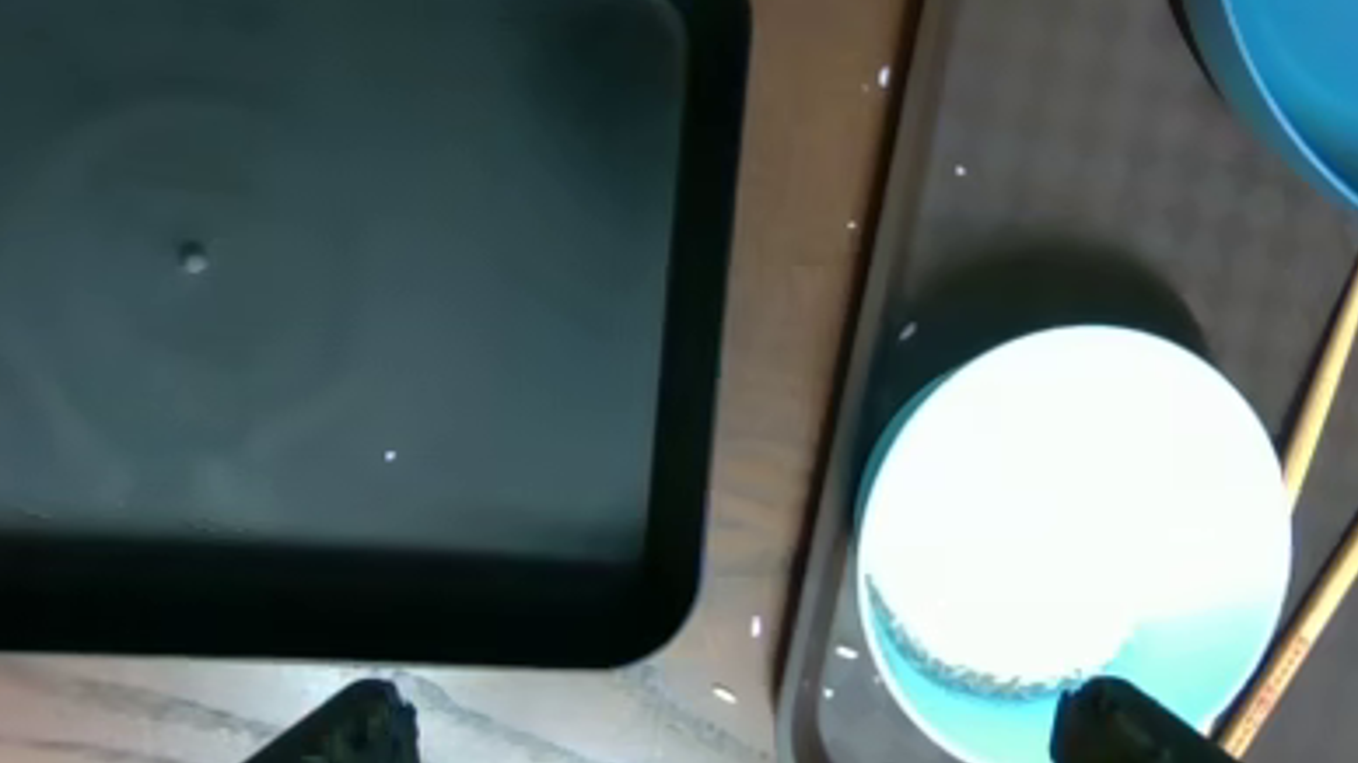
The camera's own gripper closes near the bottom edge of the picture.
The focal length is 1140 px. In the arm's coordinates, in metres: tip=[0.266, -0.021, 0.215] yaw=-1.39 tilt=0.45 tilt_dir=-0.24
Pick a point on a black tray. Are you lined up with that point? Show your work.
Black tray: at (162, 229)
Spot straight below the gripper: (568, 423)
Gap right in the picture ≈ -0.103 m
Gap up in the picture ≈ 0.052 m
Picture right, in the arm's axes = (cos(yaw), sin(yaw)) = (cos(-1.39), sin(-1.39)) = (0.180, -0.984)
Picture up, in the arm's axes = (-sin(yaw), cos(yaw)) = (0.984, 0.180)
Move = gap right × picture right + gap up × picture up = -0.103 × (0.180, -0.984) + 0.052 × (0.984, 0.180) = (0.033, 0.111) m
Goal = tip + move = (0.266, -0.021) + (0.033, 0.111) = (0.299, 0.090) m
Distance to move = √(0.033² + 0.111²) = 0.116 m
Lined up (within 0.02 m)? 0.116 ≥ 0.02, so no
